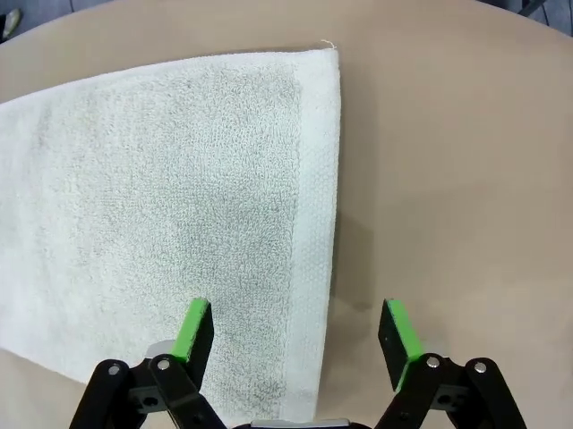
### Give the 3D distance separating the spot at (302, 202) and the spot at (345, 27). (in centimeters) No need to be exact. Answer in JSON.
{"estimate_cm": 8}

### Give the 3D distance separating the spot at (70, 319) and the spot at (462, 128). (in centimeters) No need to be exact. Answer in JSON.
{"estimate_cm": 27}

### Give the 3D distance separating the spot at (104, 161) and the spot at (146, 396). (in centimeters) No need to be exact. Answer in JSON.
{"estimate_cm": 12}

### Please report the distance between the lens and the spot at (462, 128). (in centimeters) No need to be exact. Answer in JSON.
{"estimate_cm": 13}

### Ranking the spot at (345, 27) and the spot at (70, 319) by distance from the camera, which comes out farther? Answer in JSON.
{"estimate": "spot at (70, 319)"}

### Estimate the distance between the camera and the spot at (302, 202). (in centimeters) No need to be exact. Answer in JSON.
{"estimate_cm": 15}

### If I'm looking through this camera, how far away is the spot at (146, 396)? (in centimeters) No need to be exact. Answer in JSON.
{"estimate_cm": 9}

### In terms of distance to the camera, which is greater: the spot at (104, 161) or the spot at (393, 51)? Answer in JSON.
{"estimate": "spot at (104, 161)"}

